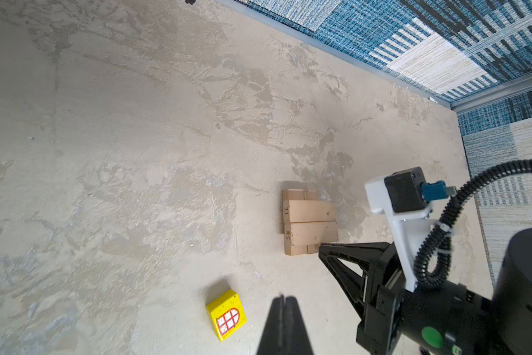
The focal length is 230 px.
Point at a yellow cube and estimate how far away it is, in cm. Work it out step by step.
Pixel: (225, 309)
Edge pixels: (216, 299), (237, 329)
Apparent size = sqrt((237 - 216)^2 + (329 - 299)^2) = 37 px
True size: about 3.4 cm
Distance from the camera = focal length * true size / apparent size = 230 * 3.4 / 37 = 21.1 cm
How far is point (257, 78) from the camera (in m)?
0.327
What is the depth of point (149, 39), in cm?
25.9
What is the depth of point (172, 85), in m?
0.262
